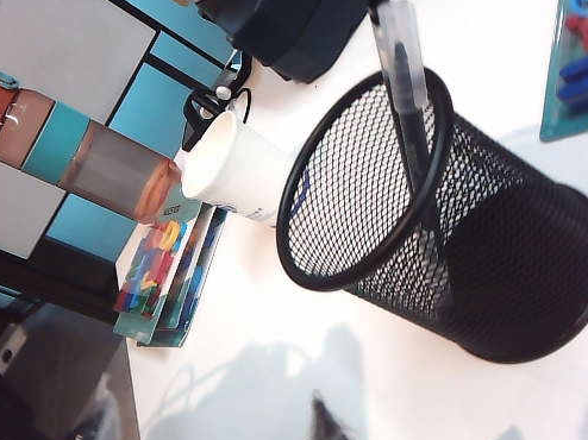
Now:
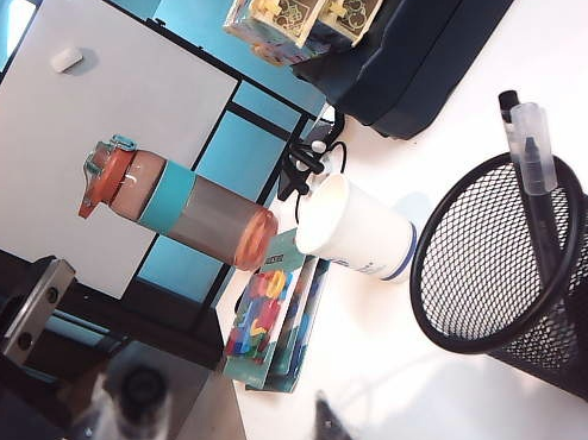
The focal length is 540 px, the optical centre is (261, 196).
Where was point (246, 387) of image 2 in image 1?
[138, 343]
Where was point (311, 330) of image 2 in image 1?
[204, 282]
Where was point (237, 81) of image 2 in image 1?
[155, 31]
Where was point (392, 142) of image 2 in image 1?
[294, 86]
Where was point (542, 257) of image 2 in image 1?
[413, 187]
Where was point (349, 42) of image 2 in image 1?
out of view
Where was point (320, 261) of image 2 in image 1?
[216, 210]
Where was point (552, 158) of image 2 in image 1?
[423, 70]
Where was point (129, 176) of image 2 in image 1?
[10, 117]
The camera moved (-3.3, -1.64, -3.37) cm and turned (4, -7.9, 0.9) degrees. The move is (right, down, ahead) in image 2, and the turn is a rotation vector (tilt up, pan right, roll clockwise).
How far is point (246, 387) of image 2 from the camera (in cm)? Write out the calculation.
In image 1: (138, 343)
Lens distortion: small
Without the rotation = (138, 343) rotated by (-4, 7.9, -0.9) degrees = (215, 382)
Disparity in x = 215 - 246 = -31 px
Pixels from centre = 215 - 261 = -46 px
Depth = (focal length * move right - pixels from centre * move ahead) / disparity = (540 * (-3.3) - (-46) * (-3.37)) / (-31) = (-1782 - 155.02) / (-31) = -1937.02 / (-31) = 62.5 cm
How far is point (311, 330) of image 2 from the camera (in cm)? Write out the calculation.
In image 1: (204, 282)
Lens distortion: small
Without the rotation = (204, 282) rotated by (-4, 7.9, -0.9) degrees = (280, 321)
Disparity in x = 280 - 311 = -31 px
Pixels from centre = 280 - 261 = 19 px
Depth = (focal length * move right - pixels from centre * move ahead) / disparity = (540 * (-3.3) - 19 * (-3.37)) / (-31) = (-1782 - (-64.03)) / (-31) = -1717.97 / (-31) = 55.4 cm
